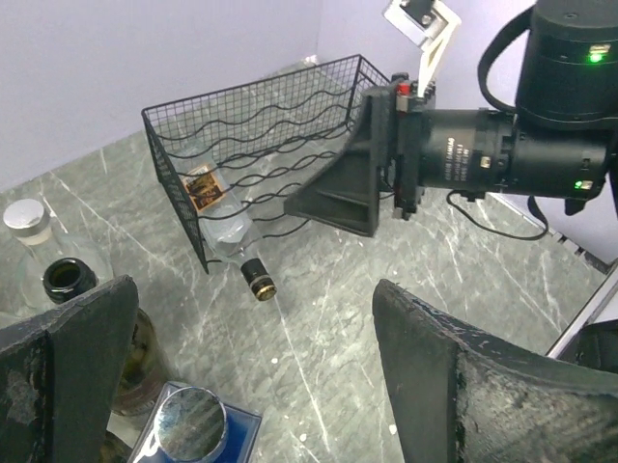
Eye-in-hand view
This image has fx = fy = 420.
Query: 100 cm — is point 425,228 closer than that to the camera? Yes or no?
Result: Yes.
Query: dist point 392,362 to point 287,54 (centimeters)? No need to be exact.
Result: 88 cm.
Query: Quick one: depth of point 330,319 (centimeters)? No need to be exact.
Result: 57 cm.
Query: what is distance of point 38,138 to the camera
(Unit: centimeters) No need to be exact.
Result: 61 cm.
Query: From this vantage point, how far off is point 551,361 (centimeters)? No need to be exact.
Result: 9 cm.
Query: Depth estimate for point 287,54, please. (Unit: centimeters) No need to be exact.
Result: 89 cm.
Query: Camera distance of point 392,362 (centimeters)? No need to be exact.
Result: 13 cm.
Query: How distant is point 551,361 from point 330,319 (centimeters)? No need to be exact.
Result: 49 cm.
